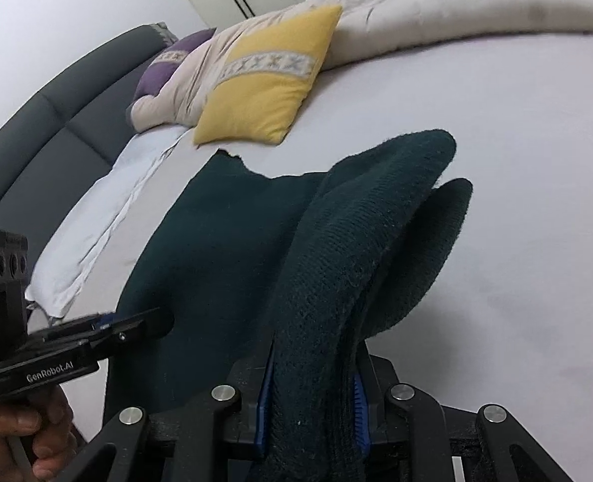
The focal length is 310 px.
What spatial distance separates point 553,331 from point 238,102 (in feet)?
2.191

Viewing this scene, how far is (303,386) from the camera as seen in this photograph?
78 millimetres

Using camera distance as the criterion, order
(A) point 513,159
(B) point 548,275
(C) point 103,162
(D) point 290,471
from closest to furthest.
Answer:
(D) point 290,471
(B) point 548,275
(A) point 513,159
(C) point 103,162

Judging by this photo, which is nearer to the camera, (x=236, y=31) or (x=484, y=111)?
(x=484, y=111)

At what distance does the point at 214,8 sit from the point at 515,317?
309.8 centimetres

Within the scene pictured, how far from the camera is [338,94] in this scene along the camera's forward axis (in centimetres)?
61.0

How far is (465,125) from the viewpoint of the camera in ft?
1.144

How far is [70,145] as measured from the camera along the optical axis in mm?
1316

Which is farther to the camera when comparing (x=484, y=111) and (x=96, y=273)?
(x=96, y=273)

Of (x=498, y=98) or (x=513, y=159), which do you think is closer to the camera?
(x=513, y=159)

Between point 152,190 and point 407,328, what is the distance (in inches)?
31.81

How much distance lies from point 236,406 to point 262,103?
0.615 meters

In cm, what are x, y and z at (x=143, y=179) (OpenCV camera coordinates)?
(-53.8, -22.1, 98.0)

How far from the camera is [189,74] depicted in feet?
3.373

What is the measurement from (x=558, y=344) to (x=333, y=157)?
0.380 metres

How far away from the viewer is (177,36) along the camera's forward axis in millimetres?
2178

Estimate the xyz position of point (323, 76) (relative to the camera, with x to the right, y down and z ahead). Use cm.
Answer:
(6.7, -43.9, 74.2)

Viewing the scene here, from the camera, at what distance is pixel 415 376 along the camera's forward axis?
0.199 m

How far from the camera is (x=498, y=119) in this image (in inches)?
12.82

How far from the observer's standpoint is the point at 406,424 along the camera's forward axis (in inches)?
2.46

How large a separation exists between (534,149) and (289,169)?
356mm

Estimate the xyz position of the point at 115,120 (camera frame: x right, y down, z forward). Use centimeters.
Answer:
(-105.2, -71.0, 148.1)

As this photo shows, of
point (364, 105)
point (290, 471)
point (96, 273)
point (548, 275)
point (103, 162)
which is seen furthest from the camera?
point (103, 162)
